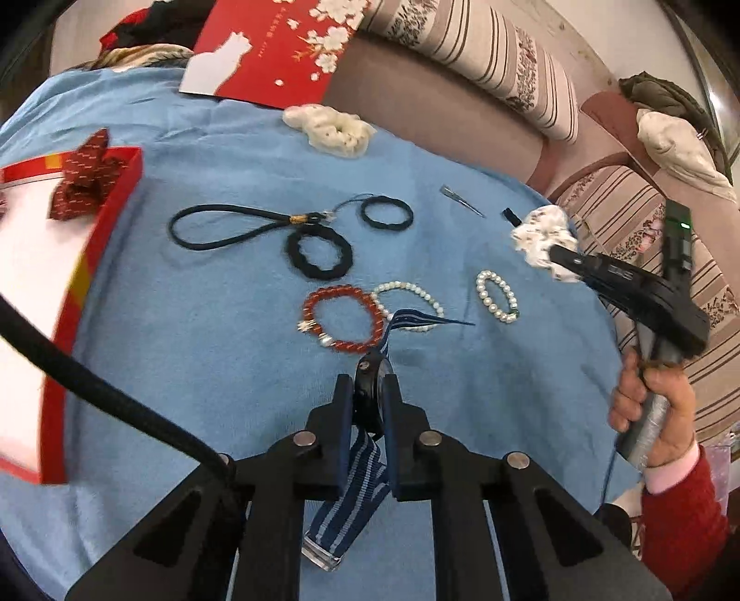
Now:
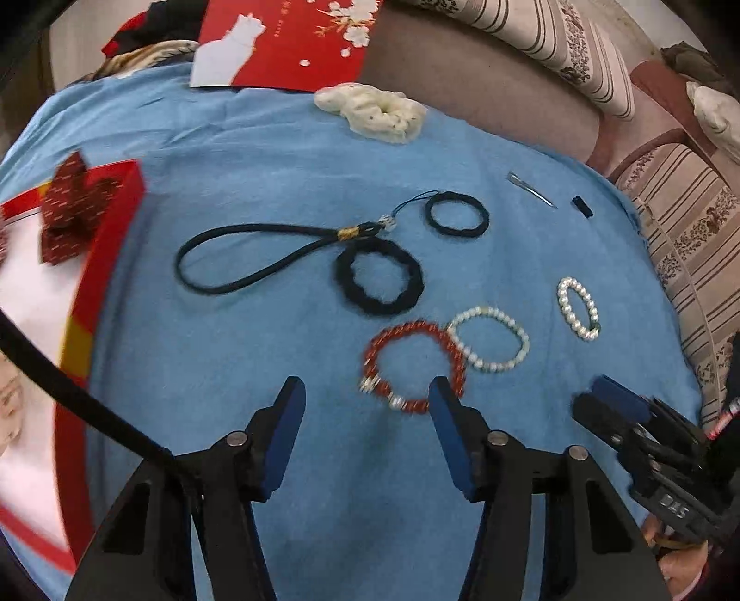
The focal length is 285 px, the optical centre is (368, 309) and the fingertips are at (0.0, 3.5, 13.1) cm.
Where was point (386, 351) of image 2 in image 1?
[320, 304]
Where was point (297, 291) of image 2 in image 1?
[256, 257]
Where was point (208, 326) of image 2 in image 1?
[184, 277]
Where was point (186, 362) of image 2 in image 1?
[164, 303]
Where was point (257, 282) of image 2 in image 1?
[227, 246]
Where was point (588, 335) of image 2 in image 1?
[505, 317]
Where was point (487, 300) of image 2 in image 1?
[407, 278]
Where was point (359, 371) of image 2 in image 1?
[298, 315]
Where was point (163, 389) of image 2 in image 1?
[145, 323]
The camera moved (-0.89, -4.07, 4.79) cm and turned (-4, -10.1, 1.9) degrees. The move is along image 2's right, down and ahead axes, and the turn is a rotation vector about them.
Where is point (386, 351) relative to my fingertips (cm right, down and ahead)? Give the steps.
In image 1: (320, 304)
Lens distortion: small
Without the rotation = (320, 304) rotated by (4, 10.1, -1.9) degrees = (370, 285)
Disparity in y = 285 − 351 = -66 px
Pixels from centre = 285 − 309 = -24 px
Depth = (focal length × move down − pixels from centre × move ahead) ÷ disparity = (285 × (-4.07) − (-24) × 4.79) ÷ (-66) = (-1159.95 − (-114.96)) ÷ (-66) = -1044.99 ÷ (-66) = 15.8 cm
Right of the camera = (x − centre x) × depth ÷ focal length = (386 − 368) × 15.8 ÷ 285 = 1.0 cm
Down from the camera = (y − centre y) × depth ÷ focal length = (351 − 309) × 15.8 ÷ 285 = 2.3 cm
From the fingertips = (right, down, depth) − fingertips = (1.0, 2.3, 15.8) − (0.0, 3.5, 13.1) = (1.0, -1.2, 2.7) cm
Between the fingers? no
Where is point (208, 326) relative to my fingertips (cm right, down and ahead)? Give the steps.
In image 1: (184, 277)
Lens distortion: too large to triangulate
Estimated depth ≈ 13.6 cm
Right of the camera ≈ -8.6 cm
Down from the camera ≈ 0.9 cm
From the fingertips = (right, down, depth) − fingertips = (-8.6, 0.9, 13.6) − (0.0, 3.5, 13.1) = (-8.6, -2.6, 0.5) cm
Between the fingers? no
